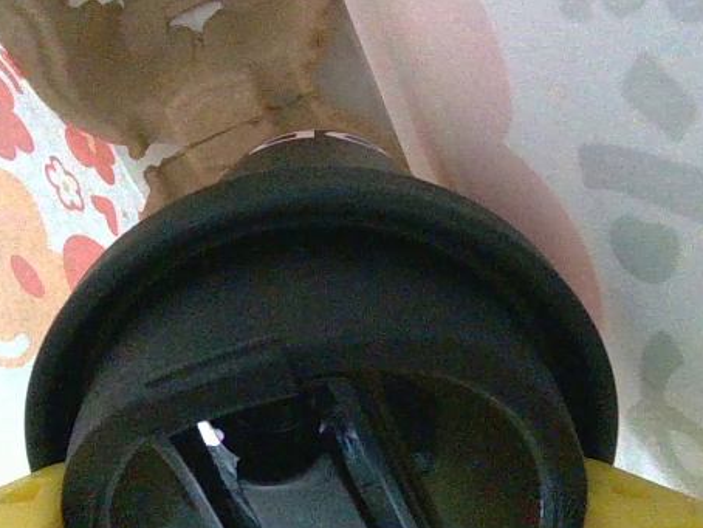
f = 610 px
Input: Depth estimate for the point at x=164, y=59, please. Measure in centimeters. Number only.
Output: 22.8
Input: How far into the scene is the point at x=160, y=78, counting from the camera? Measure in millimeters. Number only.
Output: 229
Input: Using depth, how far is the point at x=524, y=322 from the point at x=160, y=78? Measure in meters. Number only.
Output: 0.193
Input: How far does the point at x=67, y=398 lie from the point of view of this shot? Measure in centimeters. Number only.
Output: 8.4
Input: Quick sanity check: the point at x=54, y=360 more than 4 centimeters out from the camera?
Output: yes
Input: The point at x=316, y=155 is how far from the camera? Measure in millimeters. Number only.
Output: 119
